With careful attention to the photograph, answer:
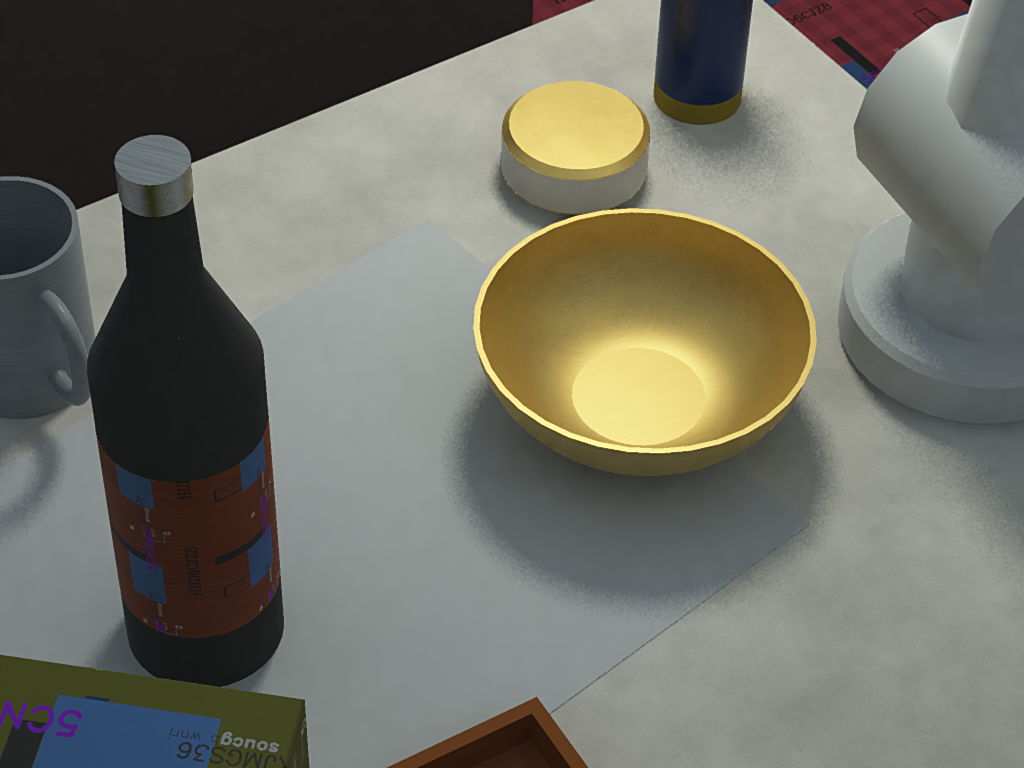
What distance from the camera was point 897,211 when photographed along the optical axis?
4.602 feet

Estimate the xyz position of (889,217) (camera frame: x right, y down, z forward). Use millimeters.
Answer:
(216, -95, 1399)

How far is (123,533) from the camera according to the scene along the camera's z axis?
1.10m

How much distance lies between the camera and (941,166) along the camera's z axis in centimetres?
120.8

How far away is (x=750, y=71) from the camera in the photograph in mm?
1486

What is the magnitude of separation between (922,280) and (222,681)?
1.376 ft

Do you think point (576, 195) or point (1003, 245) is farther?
point (576, 195)

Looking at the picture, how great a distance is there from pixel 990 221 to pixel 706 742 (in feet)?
0.94

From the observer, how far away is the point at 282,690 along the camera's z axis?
3.813 feet

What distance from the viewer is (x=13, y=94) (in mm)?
1588

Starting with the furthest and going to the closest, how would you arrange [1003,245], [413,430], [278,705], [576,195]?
[576,195] > [413,430] > [1003,245] > [278,705]

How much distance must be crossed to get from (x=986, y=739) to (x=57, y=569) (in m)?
0.46

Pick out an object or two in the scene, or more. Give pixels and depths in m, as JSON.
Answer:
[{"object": "bowl", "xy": [644, 340], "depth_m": 1.320}, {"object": "bottle", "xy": [184, 441], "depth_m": 1.034}]

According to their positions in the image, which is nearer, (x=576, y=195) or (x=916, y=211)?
(x=916, y=211)

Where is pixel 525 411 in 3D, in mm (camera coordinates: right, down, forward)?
(7, 14, 1211)

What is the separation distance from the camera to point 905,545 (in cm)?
123.2

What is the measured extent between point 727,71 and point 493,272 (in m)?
0.24

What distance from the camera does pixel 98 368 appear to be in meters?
1.03
